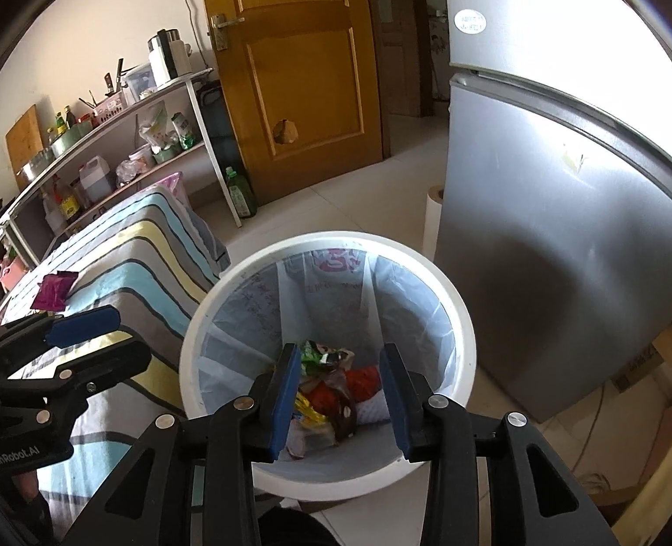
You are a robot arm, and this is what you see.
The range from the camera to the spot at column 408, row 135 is 1.85 meters.
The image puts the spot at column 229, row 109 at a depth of 0.93 meters.
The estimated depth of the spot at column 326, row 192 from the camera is 1.30 meters.
